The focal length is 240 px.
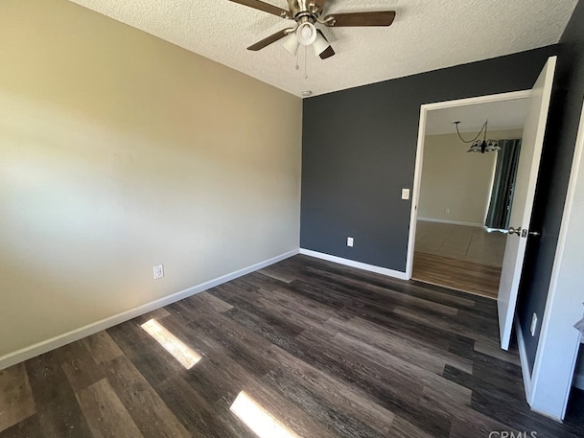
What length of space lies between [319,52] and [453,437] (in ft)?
8.02

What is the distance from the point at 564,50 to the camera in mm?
1708

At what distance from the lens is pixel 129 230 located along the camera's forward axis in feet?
6.69

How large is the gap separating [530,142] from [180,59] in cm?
299

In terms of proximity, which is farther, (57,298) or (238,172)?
(238,172)

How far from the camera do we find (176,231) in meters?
2.35

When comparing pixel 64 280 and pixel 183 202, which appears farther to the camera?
pixel 183 202

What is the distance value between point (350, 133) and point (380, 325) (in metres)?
2.38

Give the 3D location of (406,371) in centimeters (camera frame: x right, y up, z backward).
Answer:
(76, -101, -159)

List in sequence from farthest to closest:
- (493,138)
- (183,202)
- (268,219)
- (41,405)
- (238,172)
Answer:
(493,138), (268,219), (238,172), (183,202), (41,405)

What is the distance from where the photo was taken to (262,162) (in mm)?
3102

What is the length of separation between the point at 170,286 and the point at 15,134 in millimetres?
1570

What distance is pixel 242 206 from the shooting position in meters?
2.94

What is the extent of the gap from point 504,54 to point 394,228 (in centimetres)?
196

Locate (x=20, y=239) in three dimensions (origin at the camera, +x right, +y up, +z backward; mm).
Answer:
(-1774, -130, -1570)

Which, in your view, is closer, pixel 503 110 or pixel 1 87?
pixel 1 87

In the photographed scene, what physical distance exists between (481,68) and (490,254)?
3105 millimetres

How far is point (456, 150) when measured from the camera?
6.52 metres

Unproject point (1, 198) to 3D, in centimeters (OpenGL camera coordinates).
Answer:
(-180, 13, -148)

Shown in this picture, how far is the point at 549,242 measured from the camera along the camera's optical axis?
4.81 feet

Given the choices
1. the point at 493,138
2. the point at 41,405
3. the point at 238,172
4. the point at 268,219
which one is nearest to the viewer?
the point at 41,405

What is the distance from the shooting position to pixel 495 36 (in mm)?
1872

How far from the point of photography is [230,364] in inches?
64.4
